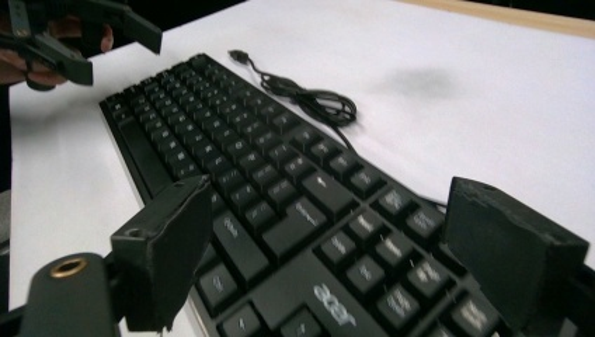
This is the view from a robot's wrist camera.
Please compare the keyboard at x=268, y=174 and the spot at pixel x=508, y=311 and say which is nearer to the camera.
spot at pixel x=508, y=311

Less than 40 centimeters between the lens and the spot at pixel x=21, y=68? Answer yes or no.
yes

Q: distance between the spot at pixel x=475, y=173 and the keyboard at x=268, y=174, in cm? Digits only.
13.0

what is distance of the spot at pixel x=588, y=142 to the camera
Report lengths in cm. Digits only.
19.7

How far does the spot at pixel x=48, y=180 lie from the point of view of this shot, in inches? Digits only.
10.3

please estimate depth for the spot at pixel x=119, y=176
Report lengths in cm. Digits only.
25.0

